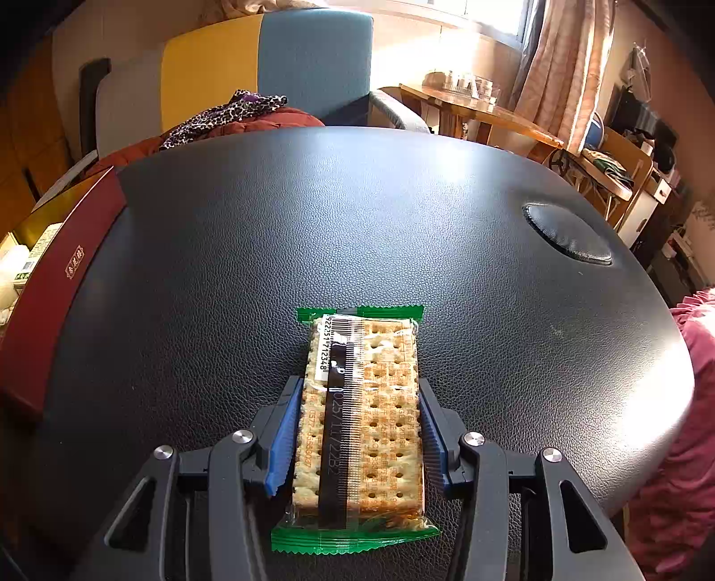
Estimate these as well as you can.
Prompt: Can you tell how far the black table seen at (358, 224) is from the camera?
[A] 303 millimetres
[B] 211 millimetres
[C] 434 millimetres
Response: B

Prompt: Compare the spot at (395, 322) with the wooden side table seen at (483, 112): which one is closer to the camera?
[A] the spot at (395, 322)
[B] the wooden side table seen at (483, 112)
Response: A

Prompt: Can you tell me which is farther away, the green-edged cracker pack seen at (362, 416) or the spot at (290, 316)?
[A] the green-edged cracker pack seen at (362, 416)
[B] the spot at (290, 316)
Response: B

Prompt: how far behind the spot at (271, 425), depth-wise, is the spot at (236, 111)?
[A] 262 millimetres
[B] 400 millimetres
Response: B

